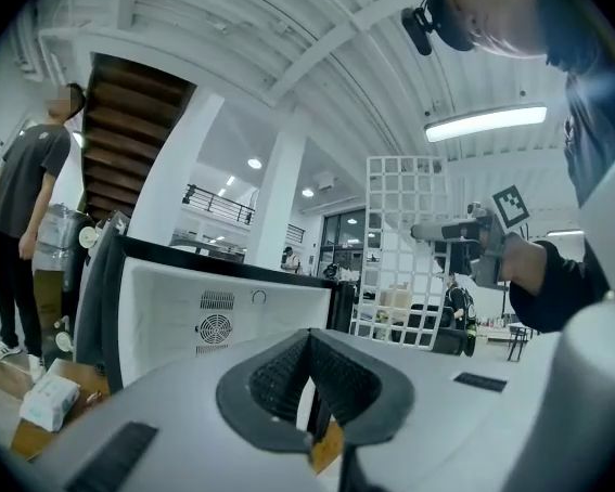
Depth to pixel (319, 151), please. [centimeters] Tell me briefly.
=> I'd estimate 178 cm.
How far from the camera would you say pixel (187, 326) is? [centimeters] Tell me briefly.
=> I'd estimate 32 cm.
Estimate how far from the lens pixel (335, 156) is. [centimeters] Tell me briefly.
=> Around 187 cm.
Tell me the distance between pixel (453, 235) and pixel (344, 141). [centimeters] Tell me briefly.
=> 217 cm
